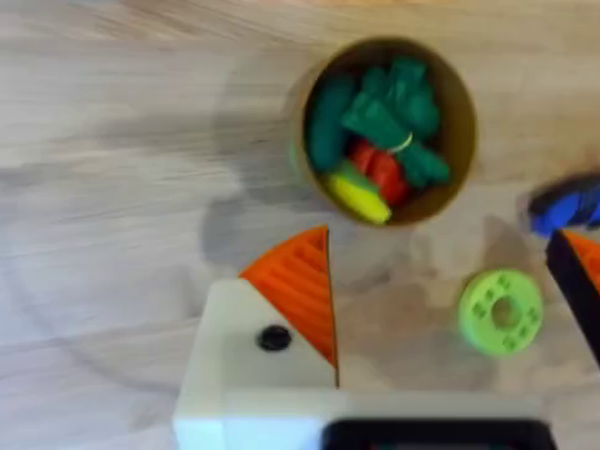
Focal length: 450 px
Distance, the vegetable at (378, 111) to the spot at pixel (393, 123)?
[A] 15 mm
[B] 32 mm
A
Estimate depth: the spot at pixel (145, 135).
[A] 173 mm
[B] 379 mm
B
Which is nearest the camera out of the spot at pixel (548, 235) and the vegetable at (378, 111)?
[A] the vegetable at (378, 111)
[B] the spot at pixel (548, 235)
A
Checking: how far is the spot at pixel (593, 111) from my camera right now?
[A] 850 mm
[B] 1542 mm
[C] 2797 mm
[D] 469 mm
D
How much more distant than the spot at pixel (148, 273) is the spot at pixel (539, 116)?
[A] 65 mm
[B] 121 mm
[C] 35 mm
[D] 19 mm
A
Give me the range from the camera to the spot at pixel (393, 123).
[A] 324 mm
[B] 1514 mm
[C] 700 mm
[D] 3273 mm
A
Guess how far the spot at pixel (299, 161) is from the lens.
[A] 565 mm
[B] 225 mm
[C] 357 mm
C
